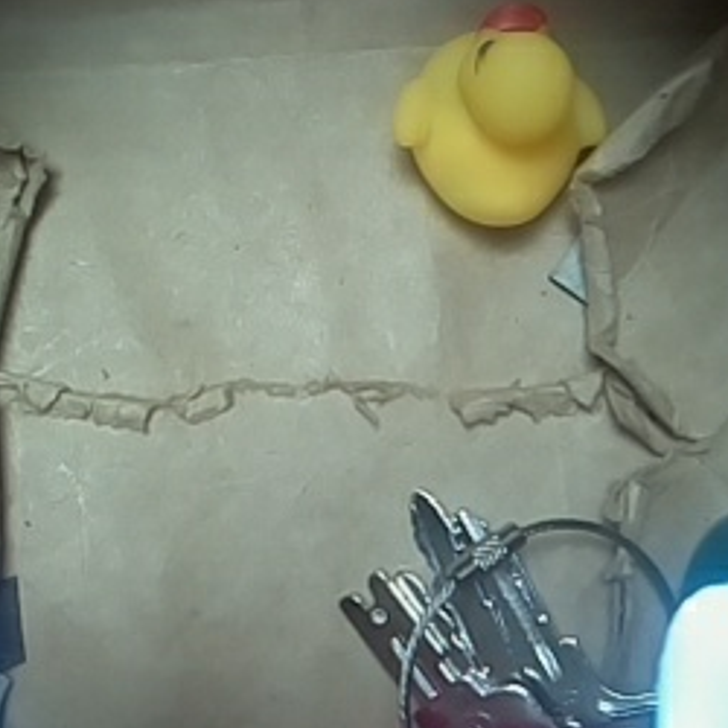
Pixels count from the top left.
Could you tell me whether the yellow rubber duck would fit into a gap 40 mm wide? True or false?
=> true
